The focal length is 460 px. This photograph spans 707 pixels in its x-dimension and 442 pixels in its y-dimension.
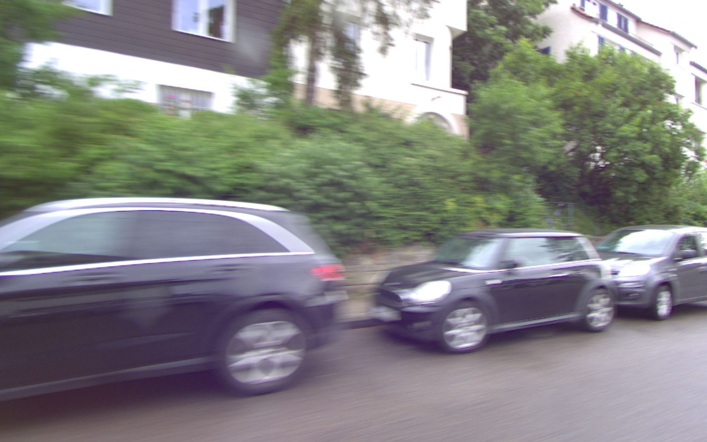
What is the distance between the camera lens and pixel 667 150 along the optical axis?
14.1 metres

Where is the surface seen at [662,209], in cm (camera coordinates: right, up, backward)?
(992, 35, -1403)

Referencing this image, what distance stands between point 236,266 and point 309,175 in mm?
4323

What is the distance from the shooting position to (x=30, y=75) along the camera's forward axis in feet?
32.4

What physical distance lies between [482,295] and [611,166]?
1017 cm

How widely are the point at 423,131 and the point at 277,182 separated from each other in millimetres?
4234

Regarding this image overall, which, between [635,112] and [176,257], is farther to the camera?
[635,112]

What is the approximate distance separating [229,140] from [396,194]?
3370 millimetres

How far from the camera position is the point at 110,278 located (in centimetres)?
346

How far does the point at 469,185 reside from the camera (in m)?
10.5

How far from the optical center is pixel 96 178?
700 centimetres

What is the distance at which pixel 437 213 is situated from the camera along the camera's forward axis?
9.57 metres

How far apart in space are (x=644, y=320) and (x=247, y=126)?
295 inches

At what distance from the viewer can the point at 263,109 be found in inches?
424

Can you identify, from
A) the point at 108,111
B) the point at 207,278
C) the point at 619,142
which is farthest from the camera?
the point at 619,142

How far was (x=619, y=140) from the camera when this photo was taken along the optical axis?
12832 mm

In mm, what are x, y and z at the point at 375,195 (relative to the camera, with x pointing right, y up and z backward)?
(455, 497, -9027)

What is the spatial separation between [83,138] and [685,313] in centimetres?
1022

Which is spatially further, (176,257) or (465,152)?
(465,152)

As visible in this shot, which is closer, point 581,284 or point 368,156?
point 581,284

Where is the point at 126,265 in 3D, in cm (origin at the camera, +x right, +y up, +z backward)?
(-175, -33, -364)

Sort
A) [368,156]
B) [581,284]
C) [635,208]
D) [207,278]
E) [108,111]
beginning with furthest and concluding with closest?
[635,208] → [368,156] → [108,111] → [581,284] → [207,278]

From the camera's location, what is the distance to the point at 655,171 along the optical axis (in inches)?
544
